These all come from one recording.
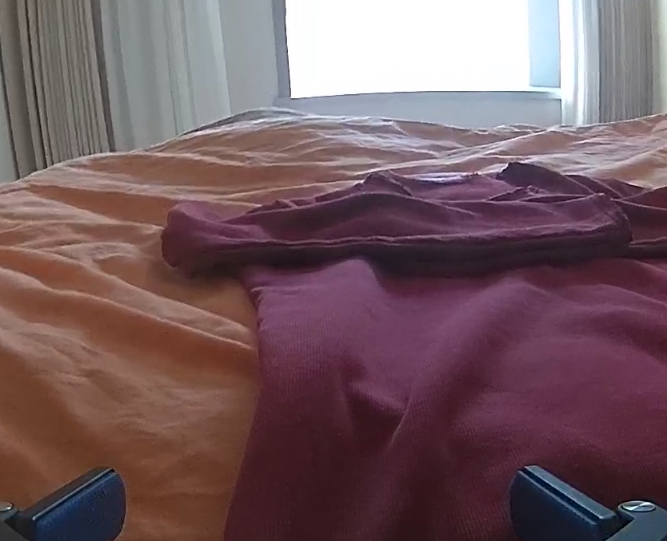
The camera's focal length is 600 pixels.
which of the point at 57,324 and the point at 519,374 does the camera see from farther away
the point at 57,324
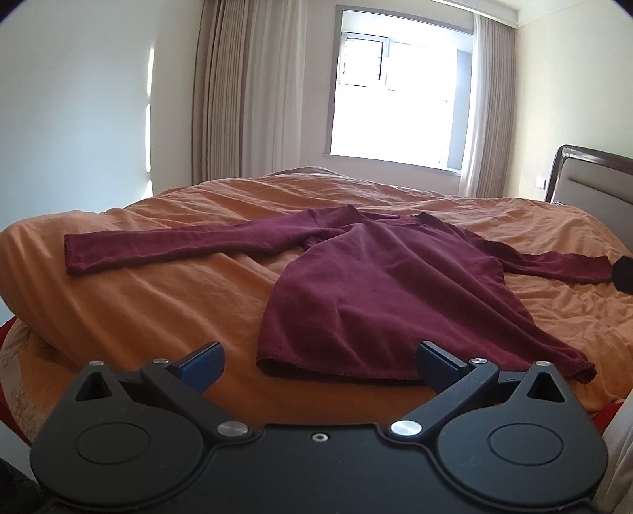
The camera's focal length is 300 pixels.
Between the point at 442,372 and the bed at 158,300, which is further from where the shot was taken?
the bed at 158,300
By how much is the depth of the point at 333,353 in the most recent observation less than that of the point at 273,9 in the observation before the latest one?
2471 mm
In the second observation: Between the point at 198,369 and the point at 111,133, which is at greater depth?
the point at 111,133
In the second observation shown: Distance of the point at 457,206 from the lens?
926 mm
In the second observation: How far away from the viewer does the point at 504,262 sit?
514 mm
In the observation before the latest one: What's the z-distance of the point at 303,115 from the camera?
865 mm
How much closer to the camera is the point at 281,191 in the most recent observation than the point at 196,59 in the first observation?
1882 mm
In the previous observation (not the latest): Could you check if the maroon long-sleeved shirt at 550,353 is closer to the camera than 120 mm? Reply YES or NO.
NO
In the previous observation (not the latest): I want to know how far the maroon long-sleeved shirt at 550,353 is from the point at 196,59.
2716 mm
